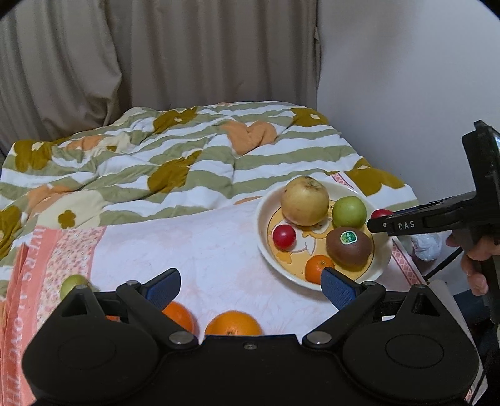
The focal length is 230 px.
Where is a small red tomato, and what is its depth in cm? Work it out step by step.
Position in the image: (283, 234)
Opposite edges: (279, 225), (288, 247)
Apparent size = √((288 - 279)² + (247 - 225)²) = 24 px
Actual size ≈ 3.2 cm
Depth = focal length × actual size / apparent size = 230 × 3.2 / 24 = 30.7 cm
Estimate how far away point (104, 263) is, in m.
0.299
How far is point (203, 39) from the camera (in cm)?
95.5
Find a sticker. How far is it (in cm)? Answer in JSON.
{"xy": [347, 237], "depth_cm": 27.5}
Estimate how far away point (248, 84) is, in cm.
124.1
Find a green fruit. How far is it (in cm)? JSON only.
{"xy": [349, 210], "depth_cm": 30.5}
